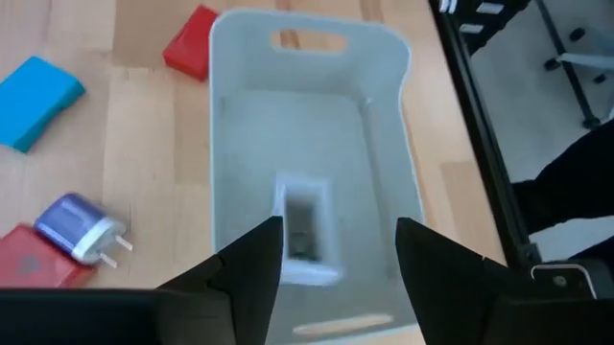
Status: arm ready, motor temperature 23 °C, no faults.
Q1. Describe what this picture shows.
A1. A gripper is held over a pale grey bin with a small white item inside, on a wooden table with a few colourful objects to its left.

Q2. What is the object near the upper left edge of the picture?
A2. A bright blue block

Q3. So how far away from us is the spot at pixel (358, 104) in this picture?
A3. 28.6 cm.

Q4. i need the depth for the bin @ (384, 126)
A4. 25.4 cm.

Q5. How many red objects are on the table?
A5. Two

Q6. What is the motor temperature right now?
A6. The motor temperature is 23 °C.

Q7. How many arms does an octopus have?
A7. An octopus has eight arms.

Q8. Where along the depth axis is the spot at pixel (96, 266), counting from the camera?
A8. 19.8 cm.

